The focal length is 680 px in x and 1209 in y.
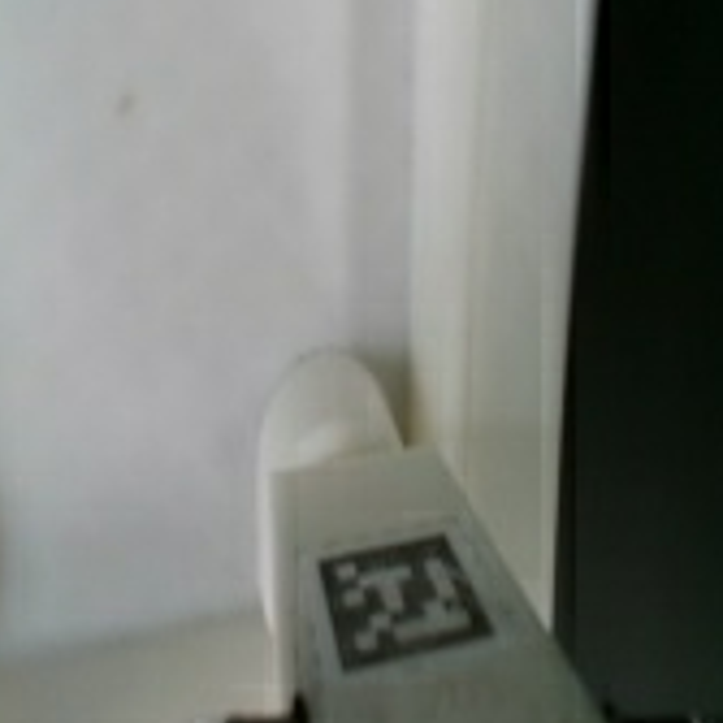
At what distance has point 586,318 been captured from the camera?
0.539ft

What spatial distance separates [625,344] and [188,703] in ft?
0.369

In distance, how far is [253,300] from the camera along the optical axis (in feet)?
0.477

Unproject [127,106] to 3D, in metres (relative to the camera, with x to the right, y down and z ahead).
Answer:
(-0.044, -0.027, 0.135)

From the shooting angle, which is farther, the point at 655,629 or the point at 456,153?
the point at 655,629

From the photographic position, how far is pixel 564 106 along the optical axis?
0.123 meters

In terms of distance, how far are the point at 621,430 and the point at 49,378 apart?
0.435 feet

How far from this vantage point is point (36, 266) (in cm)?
13.8

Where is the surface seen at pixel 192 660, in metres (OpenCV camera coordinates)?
(-0.036, 0.036, 0.149)

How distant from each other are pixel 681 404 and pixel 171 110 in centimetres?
13.0

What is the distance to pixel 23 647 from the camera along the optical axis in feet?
0.496

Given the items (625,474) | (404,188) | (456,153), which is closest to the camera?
(456,153)

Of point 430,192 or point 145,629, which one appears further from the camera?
point 145,629

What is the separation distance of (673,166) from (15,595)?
15.7 cm

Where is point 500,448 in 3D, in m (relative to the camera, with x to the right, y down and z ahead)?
(0.028, 0.010, 0.134)

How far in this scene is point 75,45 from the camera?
0.132 meters

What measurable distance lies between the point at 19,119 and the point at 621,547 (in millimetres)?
150

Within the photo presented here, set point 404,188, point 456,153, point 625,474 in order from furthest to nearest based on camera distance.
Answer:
point 625,474 → point 404,188 → point 456,153

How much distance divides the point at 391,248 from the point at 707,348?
0.087 meters

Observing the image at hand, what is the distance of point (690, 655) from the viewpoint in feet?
0.619

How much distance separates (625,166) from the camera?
0.159 meters

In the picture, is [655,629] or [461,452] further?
[655,629]

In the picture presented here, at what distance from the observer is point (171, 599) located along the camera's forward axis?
154 mm
